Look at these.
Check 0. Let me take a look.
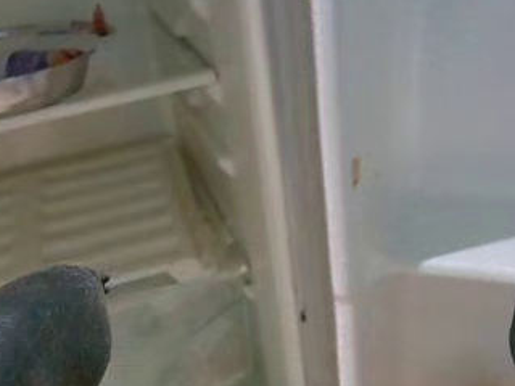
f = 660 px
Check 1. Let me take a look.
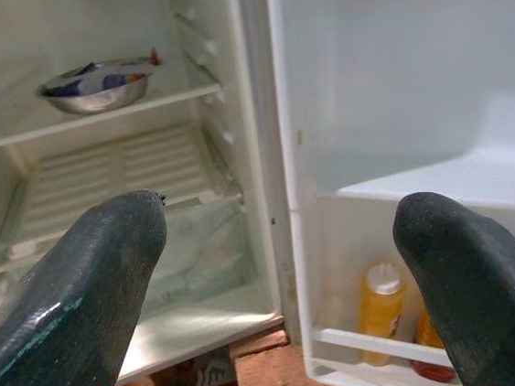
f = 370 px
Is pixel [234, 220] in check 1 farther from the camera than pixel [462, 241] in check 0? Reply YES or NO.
YES
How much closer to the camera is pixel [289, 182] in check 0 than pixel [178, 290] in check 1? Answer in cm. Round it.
25
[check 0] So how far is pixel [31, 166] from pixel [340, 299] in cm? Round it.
52
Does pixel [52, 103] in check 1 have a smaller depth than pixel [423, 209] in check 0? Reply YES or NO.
NO
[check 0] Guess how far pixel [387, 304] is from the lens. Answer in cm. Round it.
37
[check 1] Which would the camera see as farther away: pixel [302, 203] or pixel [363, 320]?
pixel [363, 320]
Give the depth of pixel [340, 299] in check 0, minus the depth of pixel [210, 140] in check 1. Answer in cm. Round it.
-35
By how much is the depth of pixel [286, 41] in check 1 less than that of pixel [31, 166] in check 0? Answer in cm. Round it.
49
